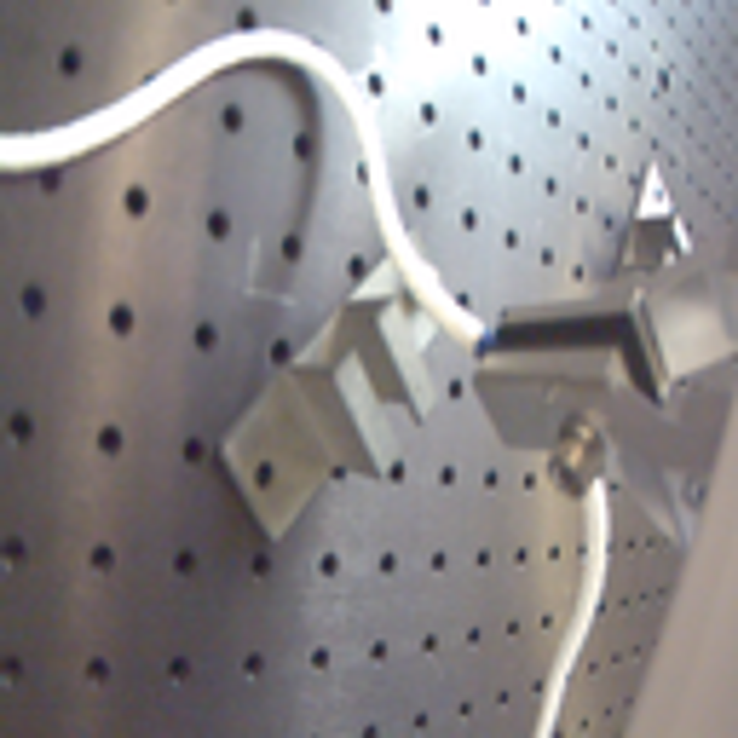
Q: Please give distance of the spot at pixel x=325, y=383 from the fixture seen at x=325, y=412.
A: 1.2 cm.
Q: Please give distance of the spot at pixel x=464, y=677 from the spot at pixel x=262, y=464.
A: 11.5 cm.
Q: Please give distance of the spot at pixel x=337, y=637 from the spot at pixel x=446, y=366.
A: 8.4 cm.
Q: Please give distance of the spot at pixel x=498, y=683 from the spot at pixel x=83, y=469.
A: 18.7 cm.
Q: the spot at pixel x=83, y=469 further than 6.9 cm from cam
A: Yep.
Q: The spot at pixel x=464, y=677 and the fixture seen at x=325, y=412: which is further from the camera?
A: The spot at pixel x=464, y=677.
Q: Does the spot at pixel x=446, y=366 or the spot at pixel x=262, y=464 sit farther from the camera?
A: The spot at pixel x=446, y=366.
